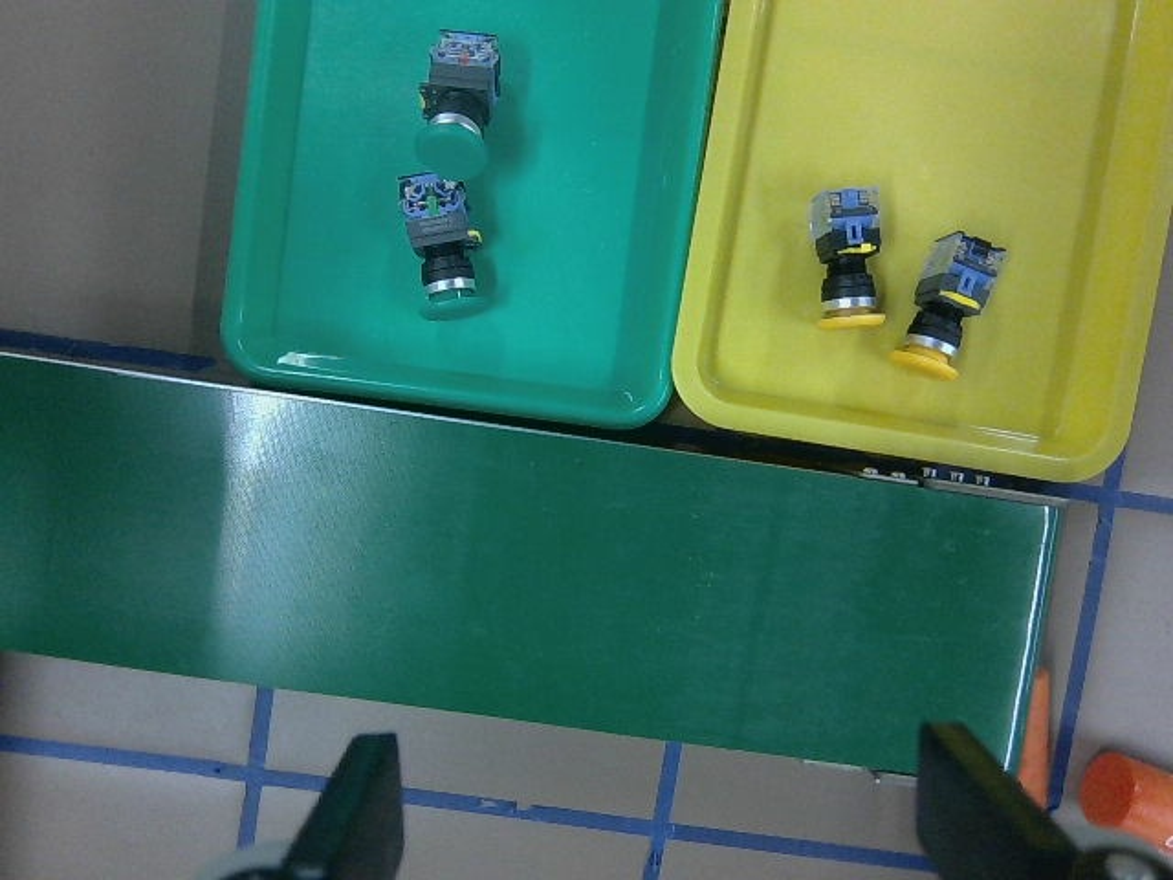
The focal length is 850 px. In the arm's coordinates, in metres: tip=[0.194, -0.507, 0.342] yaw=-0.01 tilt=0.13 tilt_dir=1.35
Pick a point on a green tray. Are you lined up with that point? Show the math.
Green tray: pixel (580, 202)
Spot straight below the gripper: (601, 560)
Error right in the image ≈ -0.007 m
Error up in the image ≈ 0.202 m
Image right, in the arm's axes = (cos(yaw), sin(yaw)) = (cos(-0.01), sin(-0.01)) = (1.000, -0.010)
Image up, in the arm's axes = (-sin(yaw), cos(yaw)) = (0.010, 1.000)
Move = error right * image right + error up * image up = -0.007 * (1.000, -0.010) + 0.202 * (0.010, 1.000) = (-0.005, 0.202) m
Target = tip + move = (0.194, -0.507) + (-0.005, 0.202) = (0.189, -0.305) m
Distance to move = sqrt((-0.005)^2 + 0.202^2) = 0.202 m
Lined up (within 0.02 m)? 0.202 >= 0.02, so no
